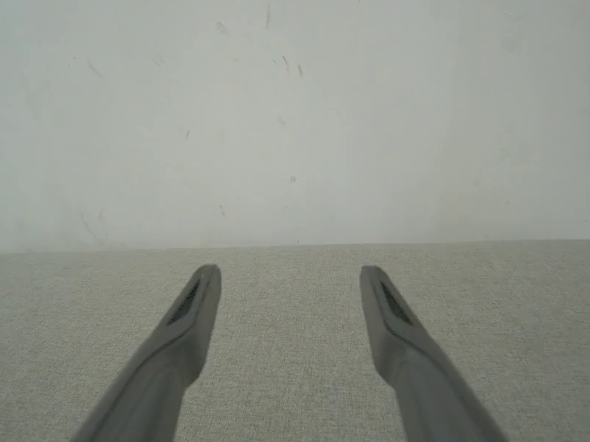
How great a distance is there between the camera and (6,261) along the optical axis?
1.584ft

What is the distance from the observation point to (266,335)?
283 millimetres

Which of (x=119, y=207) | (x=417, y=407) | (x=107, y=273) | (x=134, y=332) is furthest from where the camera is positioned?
(x=119, y=207)

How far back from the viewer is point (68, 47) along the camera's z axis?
50.4 cm

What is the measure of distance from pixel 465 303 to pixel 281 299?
0.159 meters

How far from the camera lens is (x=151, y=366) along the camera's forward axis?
70 mm

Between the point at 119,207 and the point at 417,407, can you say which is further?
the point at 119,207

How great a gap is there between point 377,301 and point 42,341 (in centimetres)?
32.6

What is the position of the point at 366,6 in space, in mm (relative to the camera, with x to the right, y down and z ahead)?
(85, -257, 434)

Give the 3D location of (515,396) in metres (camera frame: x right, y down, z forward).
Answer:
(0.136, 0.109, 0.218)

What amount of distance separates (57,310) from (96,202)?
329mm

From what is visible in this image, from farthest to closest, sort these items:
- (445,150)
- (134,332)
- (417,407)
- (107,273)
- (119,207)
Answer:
(119,207), (445,150), (107,273), (134,332), (417,407)

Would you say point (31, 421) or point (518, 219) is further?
point (518, 219)

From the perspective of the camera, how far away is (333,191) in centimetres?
55.6

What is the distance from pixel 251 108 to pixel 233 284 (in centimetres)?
27.0

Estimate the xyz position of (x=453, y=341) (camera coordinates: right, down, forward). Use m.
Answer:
(0.116, 0.089, 0.263)

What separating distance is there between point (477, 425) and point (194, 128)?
1.770ft

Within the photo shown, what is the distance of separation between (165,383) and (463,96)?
504 mm

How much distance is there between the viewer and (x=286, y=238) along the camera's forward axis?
60.5 cm

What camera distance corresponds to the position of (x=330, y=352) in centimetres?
26.2

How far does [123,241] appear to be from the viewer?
0.656 meters

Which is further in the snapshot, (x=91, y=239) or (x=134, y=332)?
(x=91, y=239)

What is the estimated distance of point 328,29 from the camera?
1.481 ft
